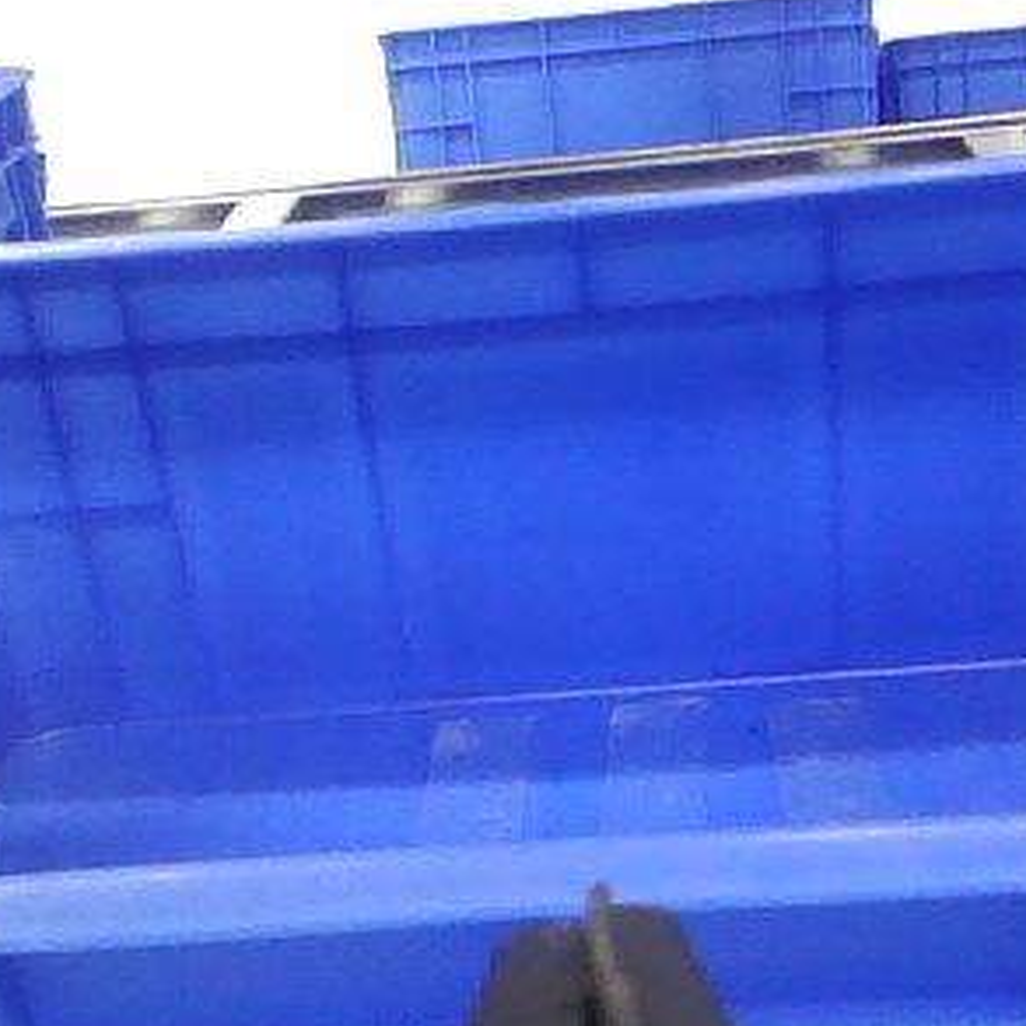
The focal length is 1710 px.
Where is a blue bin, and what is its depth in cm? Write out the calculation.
Position in the image: (751, 64)
Opposite edges: (392, 103), (876, 55)
Span in pixels = sqrt((876 - 392)**2 + (103 - 55)**2) = 486 px
Actual span ~ 40.4 cm
Depth = focal length * actual span / span in pixels = 1710 * 40.4 / 486 = 142.1 cm
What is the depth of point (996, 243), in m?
0.478
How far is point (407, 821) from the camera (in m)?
0.496
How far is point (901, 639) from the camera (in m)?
0.532
